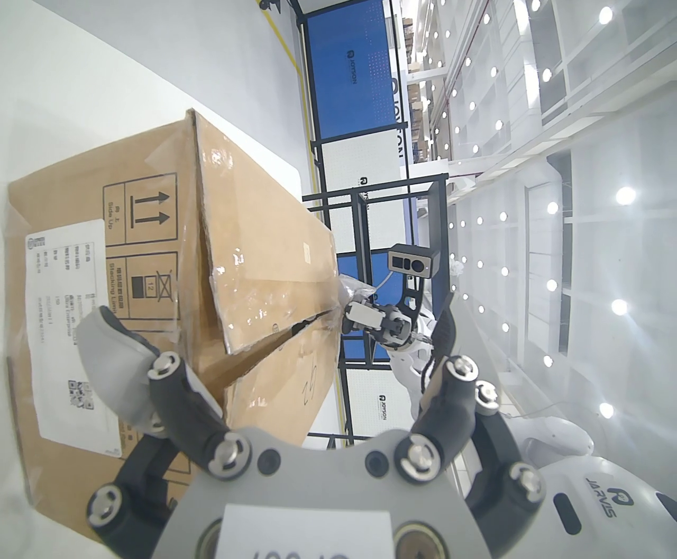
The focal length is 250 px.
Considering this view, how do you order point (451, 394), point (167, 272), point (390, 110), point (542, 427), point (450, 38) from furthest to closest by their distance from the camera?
point (450, 38) → point (390, 110) → point (542, 427) → point (167, 272) → point (451, 394)

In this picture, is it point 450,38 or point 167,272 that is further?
point 450,38

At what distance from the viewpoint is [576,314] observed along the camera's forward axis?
366.4 centimetres

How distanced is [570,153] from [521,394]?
410.4 centimetres

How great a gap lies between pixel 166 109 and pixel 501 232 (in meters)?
5.584

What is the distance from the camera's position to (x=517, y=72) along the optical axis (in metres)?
3.346

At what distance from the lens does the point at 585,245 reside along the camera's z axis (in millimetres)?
3469

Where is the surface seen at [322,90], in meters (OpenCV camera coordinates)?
(-0.011, -2.321, 2.955)

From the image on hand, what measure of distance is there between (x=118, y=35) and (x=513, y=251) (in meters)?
5.481

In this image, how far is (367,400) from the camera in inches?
134.14

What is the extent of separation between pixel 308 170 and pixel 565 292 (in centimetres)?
435.1

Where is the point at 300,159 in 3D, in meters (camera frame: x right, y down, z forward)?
(-0.245, -1.348, 2.705)

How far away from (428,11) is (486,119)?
1.979 metres

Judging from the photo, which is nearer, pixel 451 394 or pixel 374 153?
pixel 451 394

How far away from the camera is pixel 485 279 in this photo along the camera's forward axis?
5.126 m

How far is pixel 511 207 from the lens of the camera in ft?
14.140

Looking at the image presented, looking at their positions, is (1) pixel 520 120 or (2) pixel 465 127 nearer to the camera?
(1) pixel 520 120

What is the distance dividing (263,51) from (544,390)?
6.169 meters

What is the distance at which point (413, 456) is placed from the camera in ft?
0.179

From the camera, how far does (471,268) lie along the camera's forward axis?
5467 mm

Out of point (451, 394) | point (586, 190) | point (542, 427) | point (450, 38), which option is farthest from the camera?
point (450, 38)

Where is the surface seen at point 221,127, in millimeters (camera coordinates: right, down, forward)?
(-167, -256, 405)

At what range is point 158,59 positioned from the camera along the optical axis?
100.2 cm
